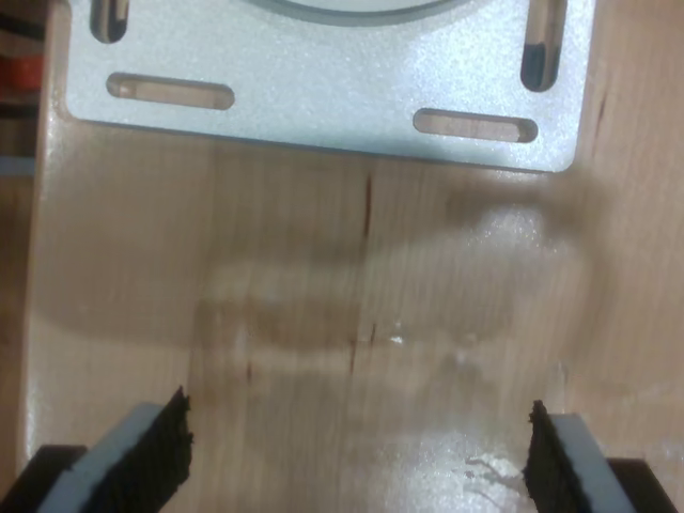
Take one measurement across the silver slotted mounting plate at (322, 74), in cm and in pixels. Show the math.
Physical size ≈ 13.4 cm
Edge pixels: (67, 85), (584, 85)
Size in pixels = 584 − 67 = 517 px
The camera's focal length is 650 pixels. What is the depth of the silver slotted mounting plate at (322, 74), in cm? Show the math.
Distance from the camera = focal length × physical size ÷ size in pixels = 650 × 13.4 ÷ 517 = 16.8 cm
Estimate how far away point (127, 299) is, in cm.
17.9
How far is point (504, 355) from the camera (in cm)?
18.1
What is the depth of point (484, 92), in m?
0.170
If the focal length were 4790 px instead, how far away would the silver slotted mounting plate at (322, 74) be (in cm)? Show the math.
Distance from the camera = focal length × physical size ÷ size in pixels = 4790 × 13.4 ÷ 517 = 124.2 cm
